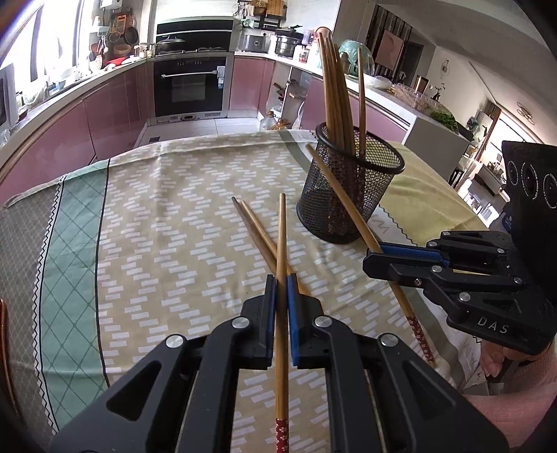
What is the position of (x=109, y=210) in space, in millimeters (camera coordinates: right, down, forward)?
(-192, -17, 186)

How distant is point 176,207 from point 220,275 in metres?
0.095

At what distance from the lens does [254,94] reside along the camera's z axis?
2.054m

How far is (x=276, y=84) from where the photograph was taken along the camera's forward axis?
66.69 inches

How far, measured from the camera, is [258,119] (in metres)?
2.221

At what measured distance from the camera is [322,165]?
17.3 cm

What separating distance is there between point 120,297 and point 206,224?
109mm

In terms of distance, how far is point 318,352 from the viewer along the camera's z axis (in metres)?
0.067

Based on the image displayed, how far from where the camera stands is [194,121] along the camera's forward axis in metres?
2.001

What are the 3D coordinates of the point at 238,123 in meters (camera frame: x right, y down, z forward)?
(-0.437, -1.097, 2.081)

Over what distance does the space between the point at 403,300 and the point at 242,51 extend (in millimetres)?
2522

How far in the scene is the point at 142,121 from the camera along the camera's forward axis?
1.621m

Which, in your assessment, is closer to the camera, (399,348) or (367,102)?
(399,348)

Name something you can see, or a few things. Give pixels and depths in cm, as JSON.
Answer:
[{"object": "tablecloth", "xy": [157, 227], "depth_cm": 18.8}]

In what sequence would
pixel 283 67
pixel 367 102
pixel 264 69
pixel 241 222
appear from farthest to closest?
pixel 264 69
pixel 283 67
pixel 367 102
pixel 241 222

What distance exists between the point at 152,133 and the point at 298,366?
2309mm

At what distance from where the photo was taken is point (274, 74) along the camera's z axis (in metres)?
1.675
